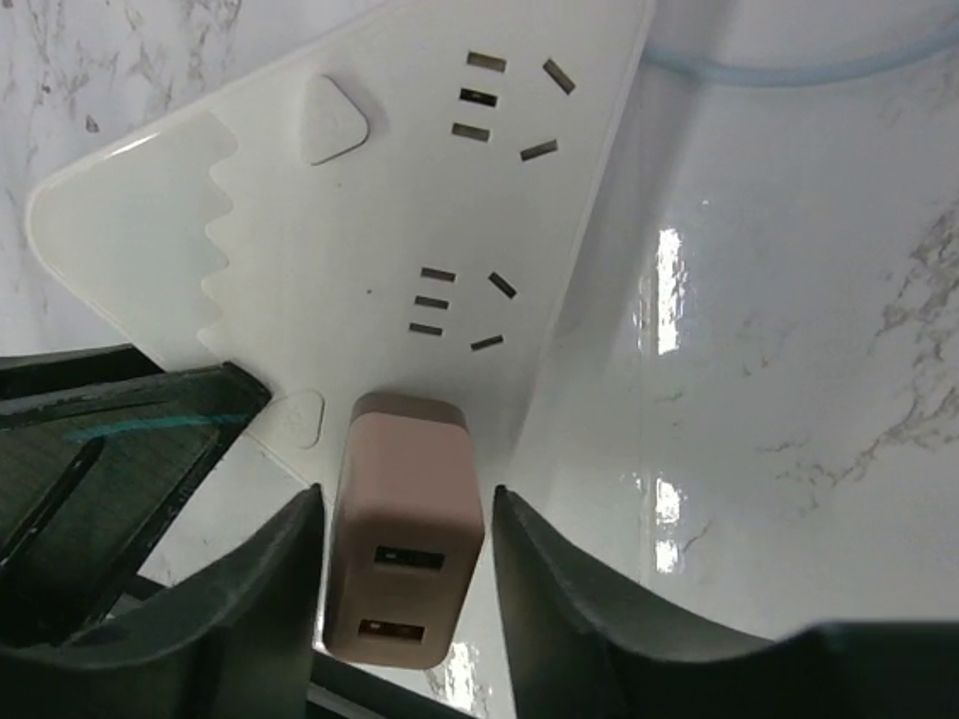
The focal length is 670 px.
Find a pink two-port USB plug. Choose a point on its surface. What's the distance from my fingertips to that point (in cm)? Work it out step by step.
Where the fingertips would meet: at (408, 505), depth ≈ 14.9 cm
Pink two-port USB plug: at (408, 458), depth ≈ 12.8 cm
Ahead = object depth − fingertip depth = 12.8 − 14.9 = -2.1 cm
Right of the fingertips ≈ 0.0 cm
Down from the fingertips ≈ -1.2 cm
Straight-line distance = √(ahead² + right² + down²) = √((-2.1)² + 0.0² + (-1.2)²) = 2.4 cm
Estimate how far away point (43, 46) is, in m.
0.295
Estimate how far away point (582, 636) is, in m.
0.072
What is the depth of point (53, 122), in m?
0.304
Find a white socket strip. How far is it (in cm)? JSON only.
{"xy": [386, 205], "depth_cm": 13.7}
